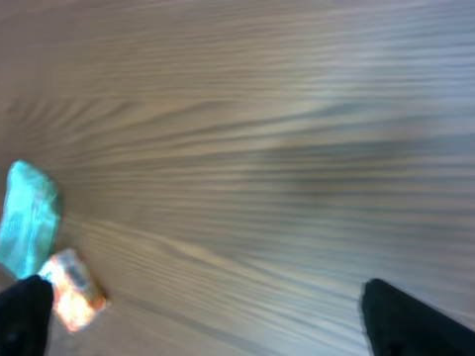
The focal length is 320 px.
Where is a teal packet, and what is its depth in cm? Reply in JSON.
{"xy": [31, 219], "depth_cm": 34.7}
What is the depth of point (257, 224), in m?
0.24
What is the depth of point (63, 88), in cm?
31.8
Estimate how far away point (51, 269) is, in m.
0.33
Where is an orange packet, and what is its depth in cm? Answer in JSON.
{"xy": [79, 297], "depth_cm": 32.0}
